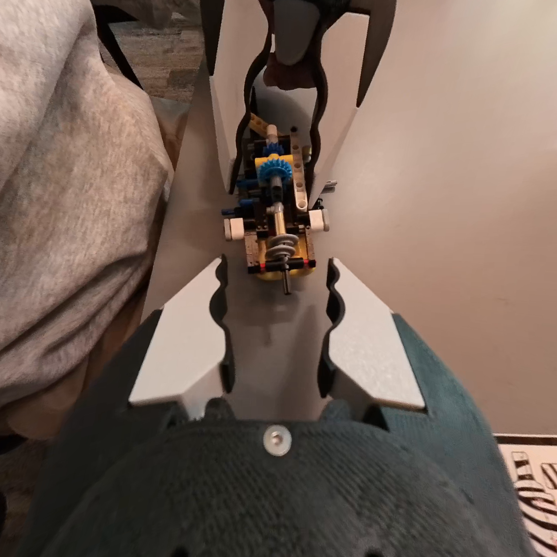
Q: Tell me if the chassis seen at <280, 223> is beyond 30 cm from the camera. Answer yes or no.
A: No
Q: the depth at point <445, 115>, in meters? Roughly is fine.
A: 0.22 m
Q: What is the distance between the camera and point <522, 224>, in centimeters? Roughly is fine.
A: 18 cm
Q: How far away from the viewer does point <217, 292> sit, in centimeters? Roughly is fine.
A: 10 cm
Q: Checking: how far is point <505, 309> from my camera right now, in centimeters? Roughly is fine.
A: 17 cm
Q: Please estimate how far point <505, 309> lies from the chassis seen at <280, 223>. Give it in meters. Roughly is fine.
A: 0.17 m
